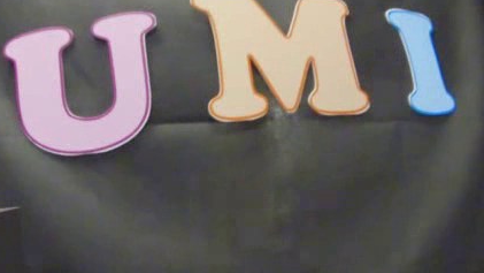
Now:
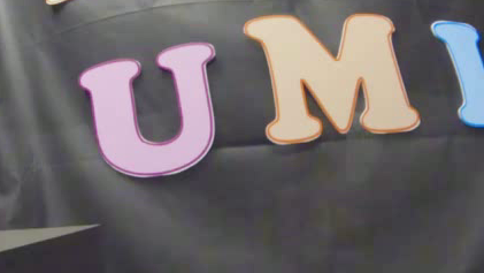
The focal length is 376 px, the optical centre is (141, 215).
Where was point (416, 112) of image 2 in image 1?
[367, 95]
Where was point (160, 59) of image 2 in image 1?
[95, 28]
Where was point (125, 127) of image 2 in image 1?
[52, 100]
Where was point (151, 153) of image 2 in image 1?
[79, 129]
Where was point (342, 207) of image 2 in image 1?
[286, 192]
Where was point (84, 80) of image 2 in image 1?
[9, 49]
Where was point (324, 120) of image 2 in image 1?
[271, 98]
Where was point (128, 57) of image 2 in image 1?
[60, 25]
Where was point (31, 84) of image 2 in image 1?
out of view
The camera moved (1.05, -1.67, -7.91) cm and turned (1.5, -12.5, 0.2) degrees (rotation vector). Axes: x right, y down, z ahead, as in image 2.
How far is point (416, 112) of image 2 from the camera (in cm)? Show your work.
In image 1: (367, 95)
Lens distortion: too large to triangulate
Depth ~ 58.0 cm
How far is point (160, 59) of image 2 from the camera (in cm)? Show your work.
In image 1: (95, 28)
Lens distortion: too large to triangulate
Depth ~ 71.8 cm
